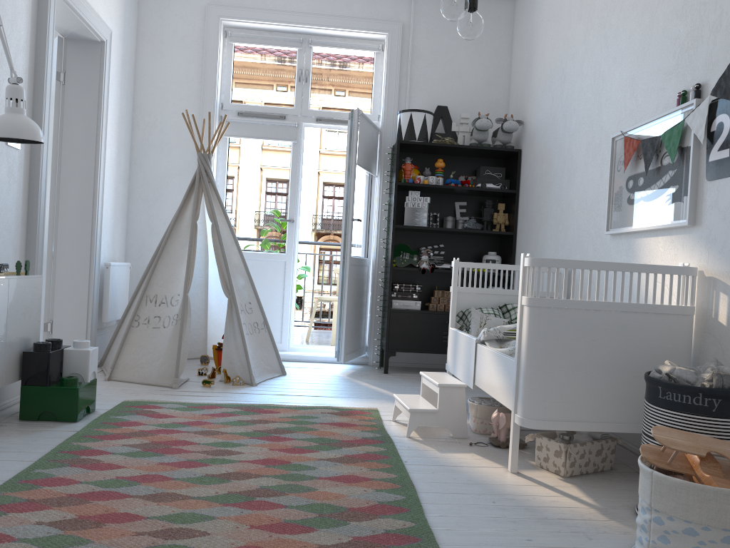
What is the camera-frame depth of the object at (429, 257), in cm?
482.4
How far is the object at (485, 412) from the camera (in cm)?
305.5
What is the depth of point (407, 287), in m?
4.704
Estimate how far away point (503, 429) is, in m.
2.720
